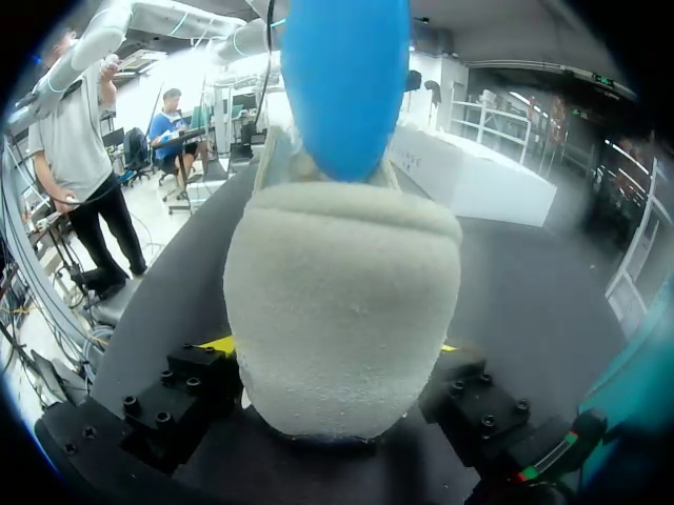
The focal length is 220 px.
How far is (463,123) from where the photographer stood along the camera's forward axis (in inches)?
131.96

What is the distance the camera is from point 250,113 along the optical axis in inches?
123.92

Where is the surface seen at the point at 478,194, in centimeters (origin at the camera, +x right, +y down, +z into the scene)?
(22.5, -9.1, 27.5)

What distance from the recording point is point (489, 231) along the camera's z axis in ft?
0.884

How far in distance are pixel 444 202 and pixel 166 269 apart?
37.3cm

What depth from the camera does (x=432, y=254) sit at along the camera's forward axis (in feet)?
0.157

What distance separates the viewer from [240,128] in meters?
3.150

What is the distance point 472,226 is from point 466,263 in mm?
103

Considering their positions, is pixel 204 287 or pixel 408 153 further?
pixel 408 153

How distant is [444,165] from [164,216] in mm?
2415

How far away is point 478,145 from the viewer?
0.495 metres

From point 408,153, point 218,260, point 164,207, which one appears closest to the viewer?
point 218,260

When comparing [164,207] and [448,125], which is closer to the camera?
[164,207]

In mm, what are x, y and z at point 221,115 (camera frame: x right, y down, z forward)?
(-1012, -1293, 1598)

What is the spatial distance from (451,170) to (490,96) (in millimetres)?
4018

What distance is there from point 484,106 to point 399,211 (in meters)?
4.259

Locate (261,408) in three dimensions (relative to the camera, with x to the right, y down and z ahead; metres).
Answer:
(-0.025, 0.057, 0.065)

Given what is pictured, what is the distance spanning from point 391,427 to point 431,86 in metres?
4.948

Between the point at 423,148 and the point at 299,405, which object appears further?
the point at 423,148

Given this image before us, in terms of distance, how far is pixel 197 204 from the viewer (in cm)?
169.3

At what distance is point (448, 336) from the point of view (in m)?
0.140

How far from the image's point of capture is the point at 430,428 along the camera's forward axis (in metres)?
0.088

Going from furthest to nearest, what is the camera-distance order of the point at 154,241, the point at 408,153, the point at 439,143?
the point at 154,241 > the point at 408,153 > the point at 439,143
